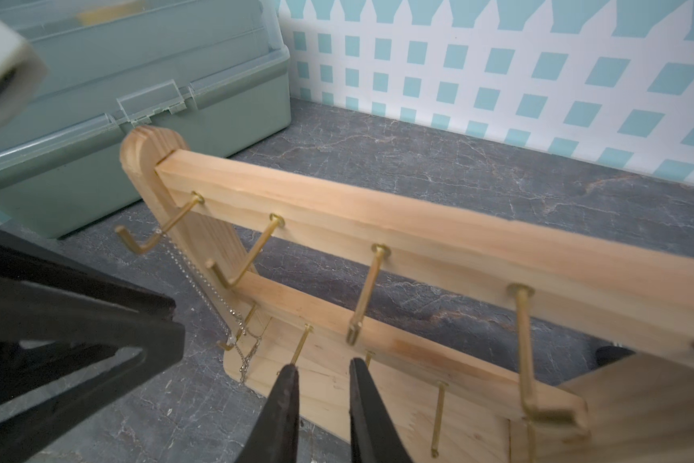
The horizontal offset in the image from the tool tip to the wooden stand at (625, 423) is 5 inches right.
